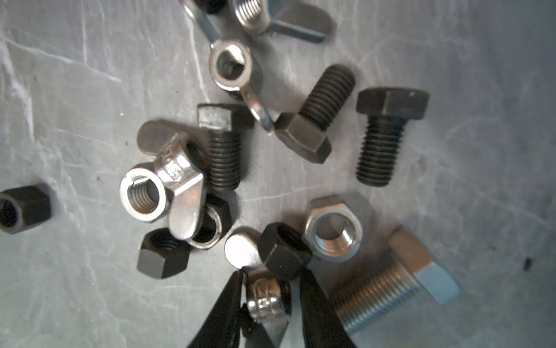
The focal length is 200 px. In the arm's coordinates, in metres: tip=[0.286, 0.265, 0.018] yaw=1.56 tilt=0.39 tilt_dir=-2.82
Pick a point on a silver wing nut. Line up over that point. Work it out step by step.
Silver wing nut: pixel (268, 301)
Going straight down, the gripper lands at: (269, 279)
Offset right in the picture ≈ 0.001 m
Offset up in the picture ≈ -0.002 m
Picture right, in the arm's axes = (cos(yaw), sin(yaw)) = (cos(1.56), sin(1.56)) = (0.011, 1.000)
Picture up, in the arm's axes = (-sin(yaw), cos(yaw)) = (-1.000, 0.011)
Move = offset right · picture right + offset up · picture up = 0.001 · (0.011, 1.000) + (-0.002) · (-1.000, 0.011) = (0.002, 0.001) m
Target = tip + move = (0.286, 0.265) + (0.002, 0.001) = (0.288, 0.266) m
Length of the move = √(0.002² + 0.001²) = 0.002 m
Lined up before moving (within 0.02 m)? 0.002 < 0.02, so yes
